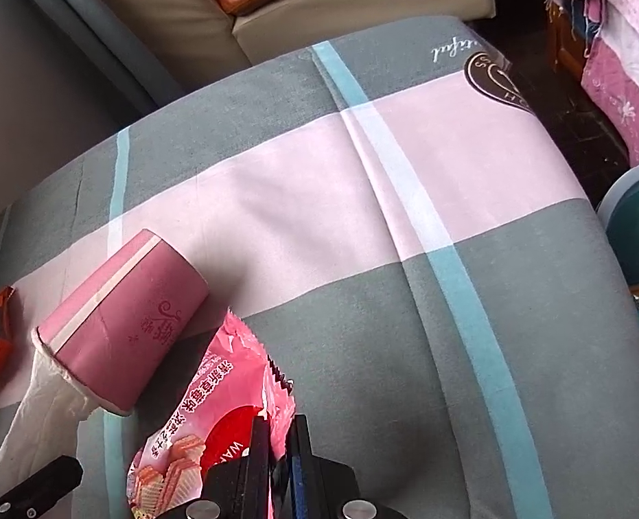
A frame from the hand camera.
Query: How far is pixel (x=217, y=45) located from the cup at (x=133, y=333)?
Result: I'd say 0.868 m.
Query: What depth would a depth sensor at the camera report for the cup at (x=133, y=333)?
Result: About 0.198 m.
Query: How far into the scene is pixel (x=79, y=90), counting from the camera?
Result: Its depth is about 0.867 m.
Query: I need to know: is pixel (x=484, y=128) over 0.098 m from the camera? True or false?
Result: true
